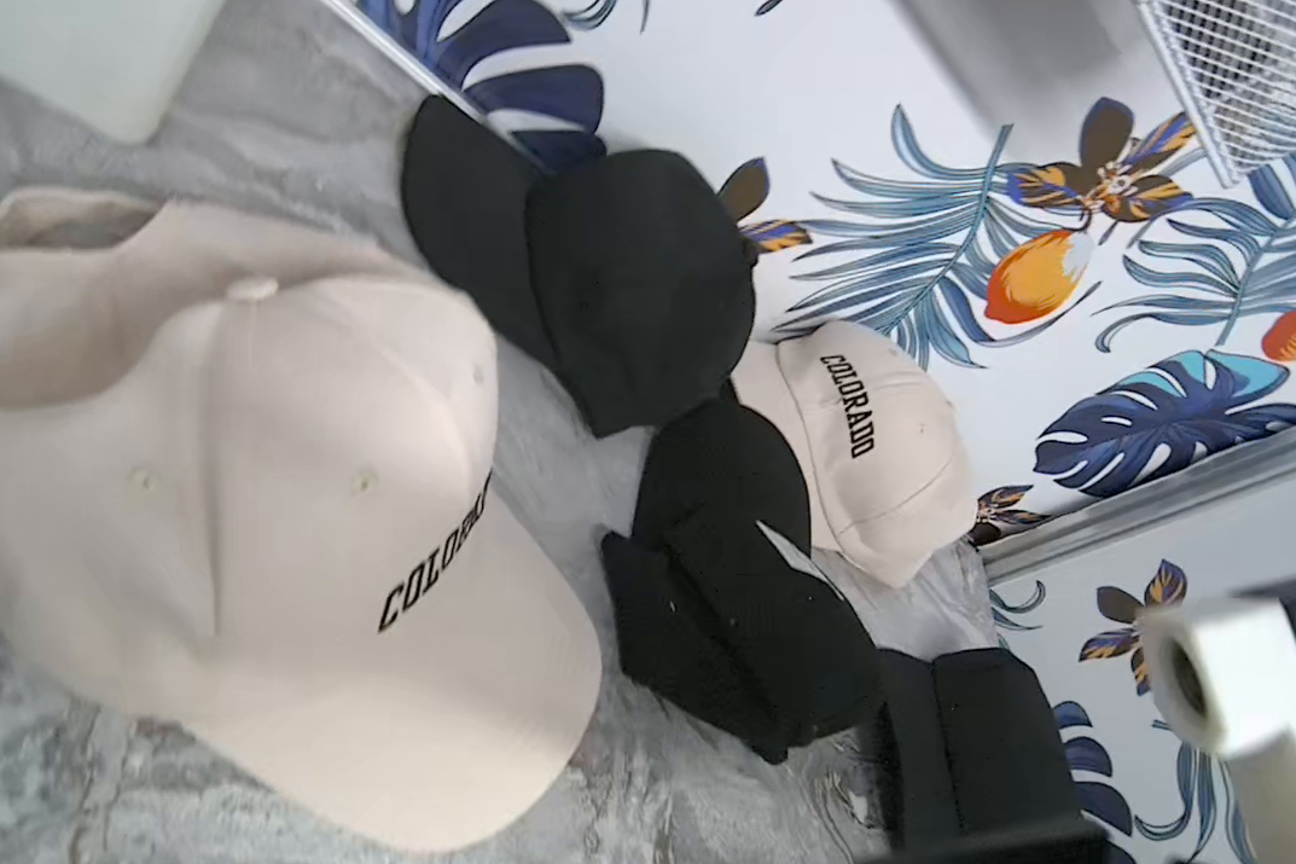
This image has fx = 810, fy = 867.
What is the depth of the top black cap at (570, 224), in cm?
46.9
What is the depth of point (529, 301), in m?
0.461
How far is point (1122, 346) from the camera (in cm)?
69.0
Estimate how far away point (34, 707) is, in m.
0.249
